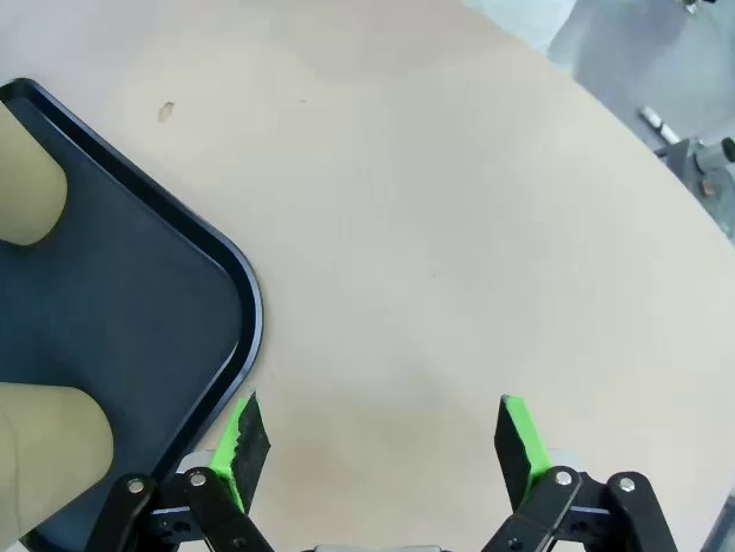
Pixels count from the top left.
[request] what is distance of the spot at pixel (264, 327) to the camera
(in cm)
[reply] 24.5 centimetres
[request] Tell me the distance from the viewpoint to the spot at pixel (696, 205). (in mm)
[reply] 308 millimetres
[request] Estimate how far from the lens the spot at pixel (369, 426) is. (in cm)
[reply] 24.1 centimetres
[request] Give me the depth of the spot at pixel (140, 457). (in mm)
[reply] 216 millimetres
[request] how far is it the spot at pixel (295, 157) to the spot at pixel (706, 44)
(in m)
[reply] 2.696 metres
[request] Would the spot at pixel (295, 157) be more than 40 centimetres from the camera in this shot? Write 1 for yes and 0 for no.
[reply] 0
